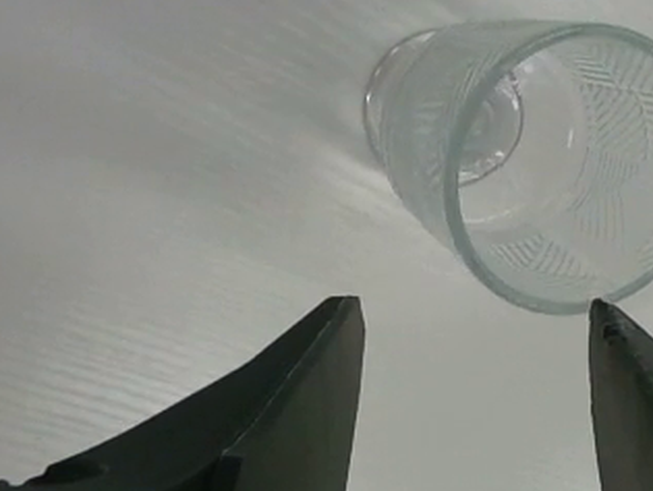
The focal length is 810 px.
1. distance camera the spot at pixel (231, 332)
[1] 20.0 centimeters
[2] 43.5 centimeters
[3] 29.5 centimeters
3
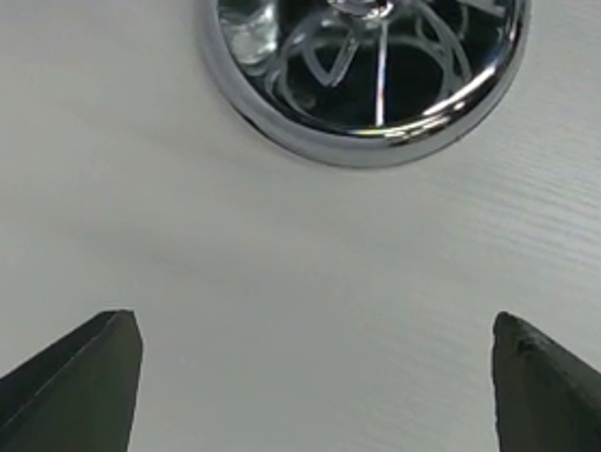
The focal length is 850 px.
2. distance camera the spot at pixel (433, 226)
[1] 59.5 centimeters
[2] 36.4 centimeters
2
